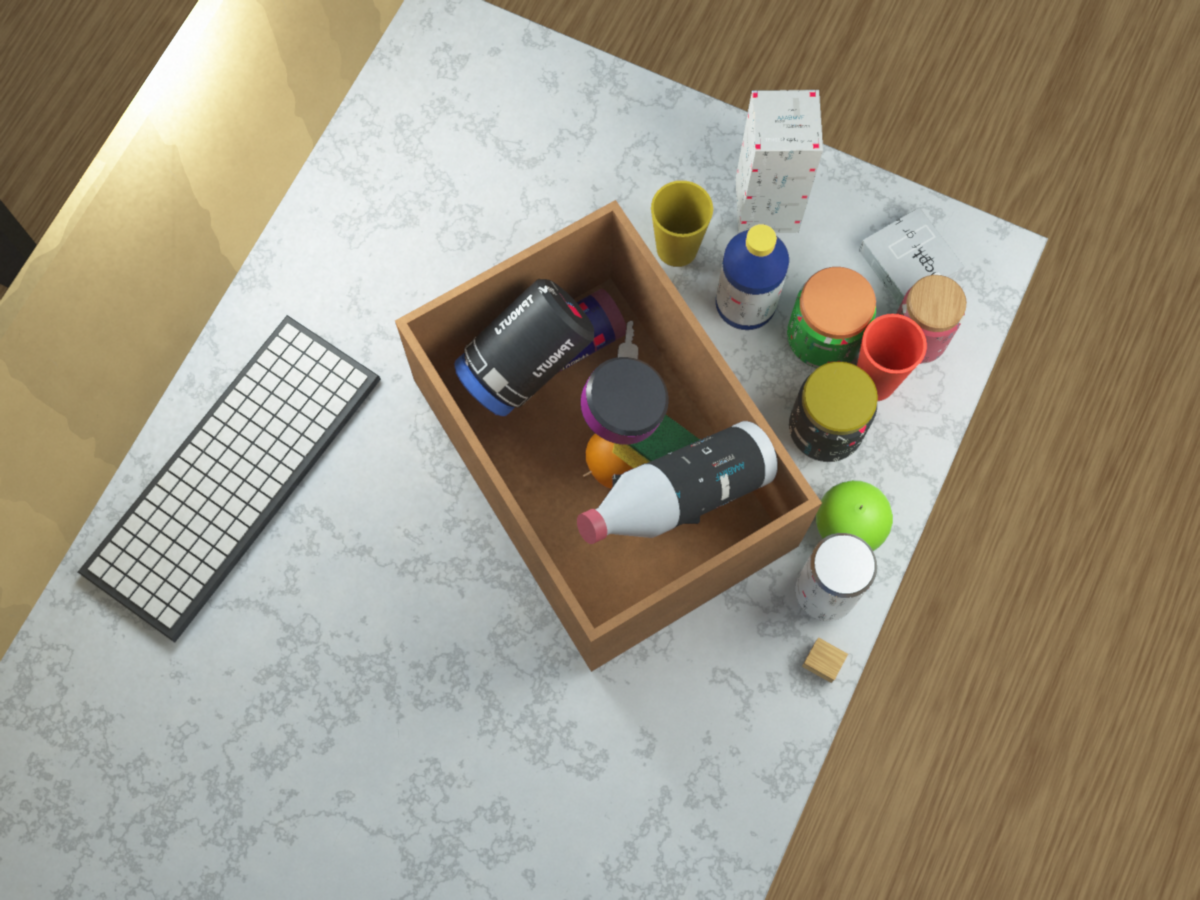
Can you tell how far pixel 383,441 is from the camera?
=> 1.63 metres.
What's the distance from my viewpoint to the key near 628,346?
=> 1.62 metres.
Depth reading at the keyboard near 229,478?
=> 1.60 metres.
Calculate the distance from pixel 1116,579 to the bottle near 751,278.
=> 1.25 metres.
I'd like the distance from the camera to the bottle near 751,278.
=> 1.56 metres.
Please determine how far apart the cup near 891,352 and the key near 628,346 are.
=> 0.29 metres.
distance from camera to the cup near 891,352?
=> 1.62 metres.
